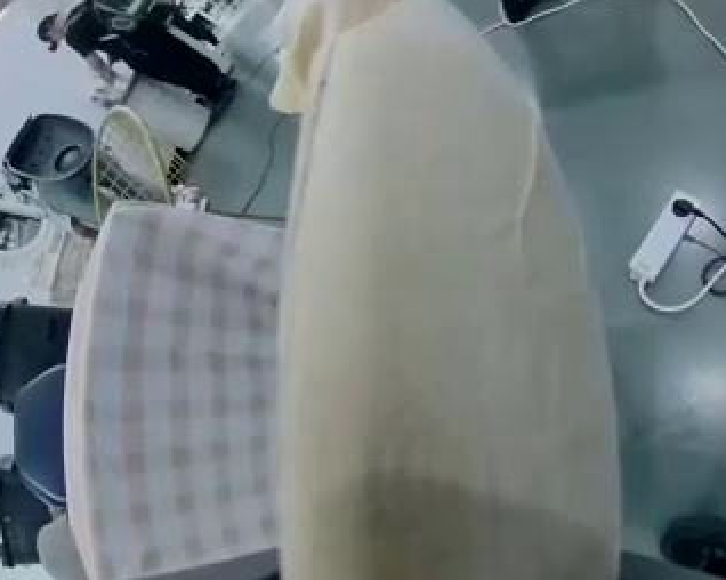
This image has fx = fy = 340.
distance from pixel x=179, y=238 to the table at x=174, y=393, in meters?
0.245 m.
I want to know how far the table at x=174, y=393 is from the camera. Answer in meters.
0.506 m.
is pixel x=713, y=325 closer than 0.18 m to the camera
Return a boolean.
False
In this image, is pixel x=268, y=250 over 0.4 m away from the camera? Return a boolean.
True
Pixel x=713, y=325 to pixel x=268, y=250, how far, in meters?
0.816 m.
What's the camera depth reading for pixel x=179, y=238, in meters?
0.573 m.
